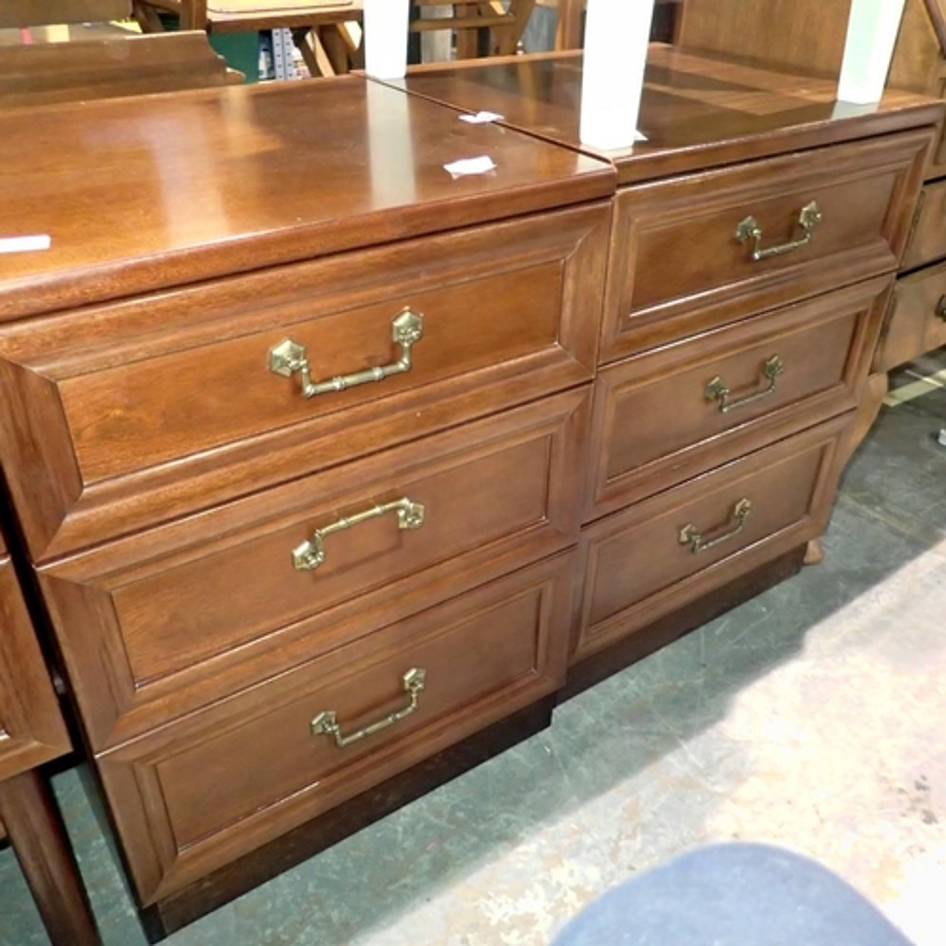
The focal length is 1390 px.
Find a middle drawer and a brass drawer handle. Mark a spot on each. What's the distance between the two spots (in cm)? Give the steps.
Middle drawer: pixel (279, 581), depth ≈ 144.1 cm
Brass drawer handle: pixel (299, 360), depth ≈ 133.4 cm
Difference in the image plane ≈ 22.4 cm
Depth difference = 144.1 - 133.4 = 10.7 cm
Total distance = √(difference in the image plane² + depth difference²) = √(22.4² + 10.7²) = 24.8 cm
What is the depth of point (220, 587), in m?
1.404
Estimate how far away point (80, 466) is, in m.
1.268
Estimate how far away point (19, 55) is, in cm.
176.7
